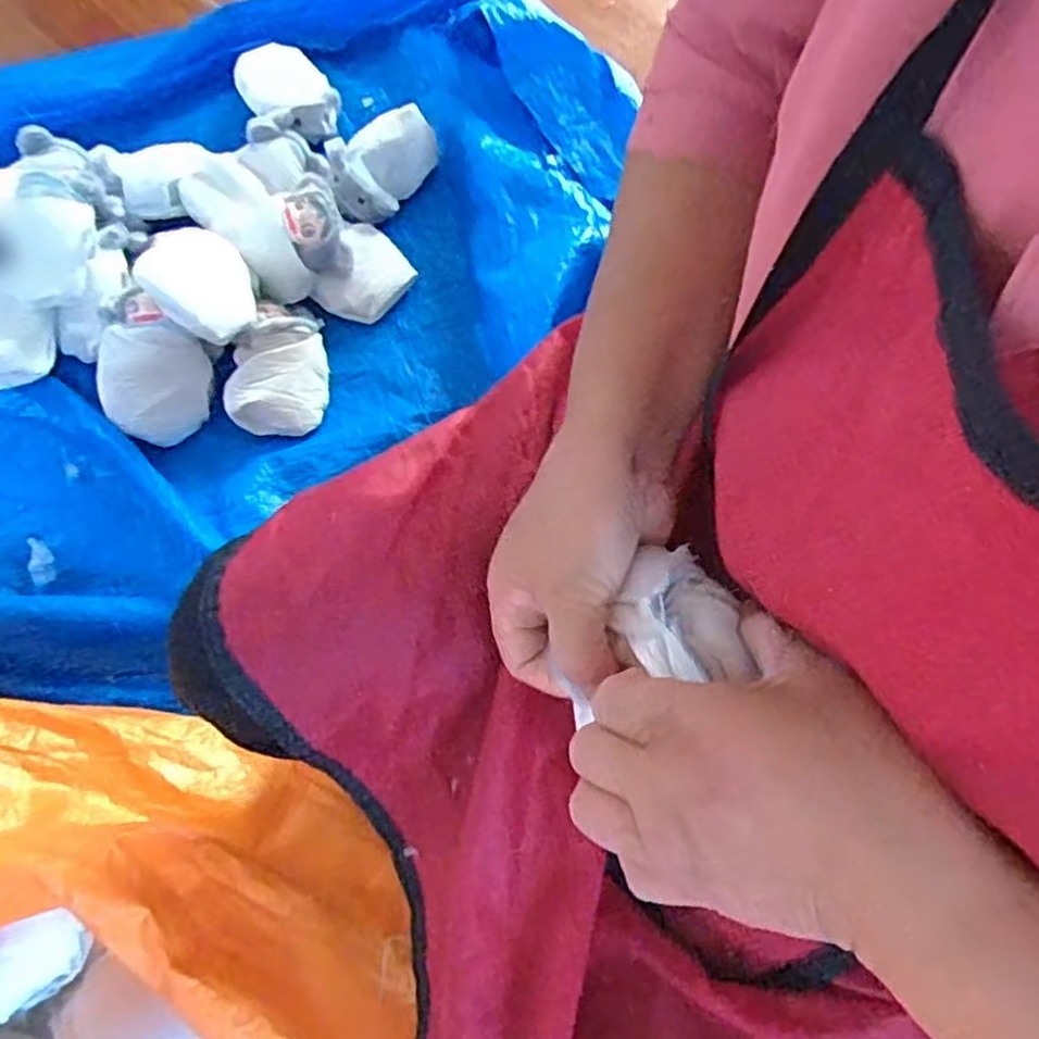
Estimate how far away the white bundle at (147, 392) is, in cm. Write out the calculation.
Endpoints: (163, 320), (163, 448)
Physical size ≈ 14.8 cm
Apparent size = 448 - 320 = 128 px
Focal length ≈ 770 px
Distance from the camera = focal length × physical size / apparent size = 770 × 14.8 / 128 = 89.0 cm
